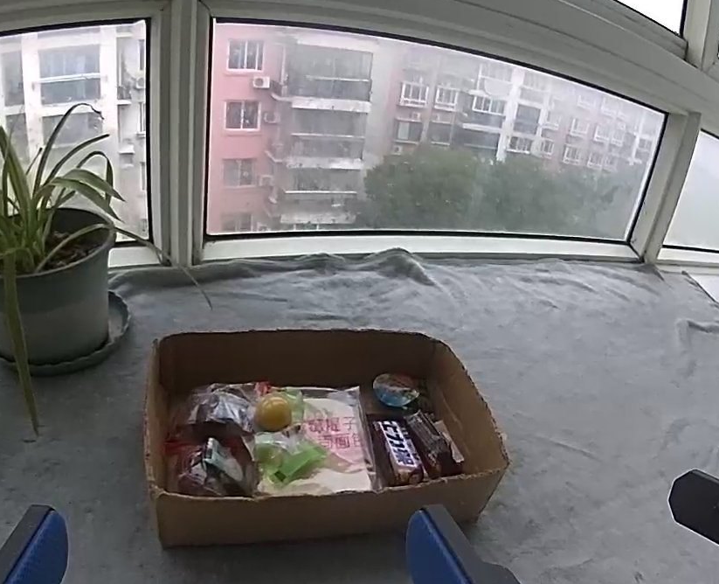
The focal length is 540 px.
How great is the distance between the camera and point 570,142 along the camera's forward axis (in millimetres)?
837

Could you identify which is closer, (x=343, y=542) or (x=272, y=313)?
(x=343, y=542)

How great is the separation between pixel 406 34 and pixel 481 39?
0.101 m

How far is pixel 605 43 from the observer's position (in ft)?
2.223

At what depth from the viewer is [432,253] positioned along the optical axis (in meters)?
0.784

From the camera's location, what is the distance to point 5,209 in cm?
37.5

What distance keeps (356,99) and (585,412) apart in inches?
18.20

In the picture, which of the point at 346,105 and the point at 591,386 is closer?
the point at 591,386

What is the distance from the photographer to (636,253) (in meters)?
1.004

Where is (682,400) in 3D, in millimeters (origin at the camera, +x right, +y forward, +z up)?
(436, 608, -120)

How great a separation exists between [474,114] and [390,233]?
0.219m

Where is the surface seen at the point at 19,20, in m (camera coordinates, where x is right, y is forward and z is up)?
(-0.327, 0.427, 0.302)

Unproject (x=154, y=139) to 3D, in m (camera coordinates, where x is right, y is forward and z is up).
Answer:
(-0.225, 0.568, 0.181)

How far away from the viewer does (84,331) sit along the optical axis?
1.463ft

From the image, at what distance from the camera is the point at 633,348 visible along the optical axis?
0.694m

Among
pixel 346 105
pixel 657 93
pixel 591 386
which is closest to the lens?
pixel 591 386

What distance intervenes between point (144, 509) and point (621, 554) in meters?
0.397

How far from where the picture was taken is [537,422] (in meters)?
0.517

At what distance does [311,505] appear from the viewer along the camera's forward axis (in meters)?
0.318

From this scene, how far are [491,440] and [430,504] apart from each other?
77 millimetres

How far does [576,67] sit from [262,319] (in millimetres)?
594

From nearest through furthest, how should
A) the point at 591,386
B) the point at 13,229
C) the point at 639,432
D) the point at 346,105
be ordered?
1. the point at 13,229
2. the point at 639,432
3. the point at 591,386
4. the point at 346,105

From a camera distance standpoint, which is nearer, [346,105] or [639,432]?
[639,432]
